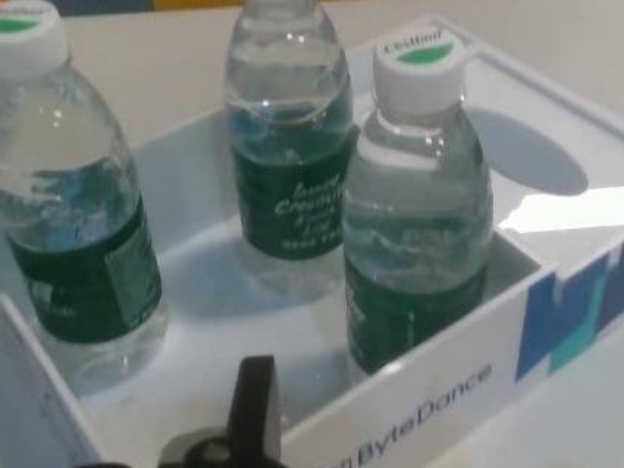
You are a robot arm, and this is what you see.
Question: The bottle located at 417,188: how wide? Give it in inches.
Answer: roughly 2.2 in

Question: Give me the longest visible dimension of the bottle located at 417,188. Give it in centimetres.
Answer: I make the bottle located at 417,188 about 12.6 cm.

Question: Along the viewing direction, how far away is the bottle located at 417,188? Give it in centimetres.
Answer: 32.1 cm or so.

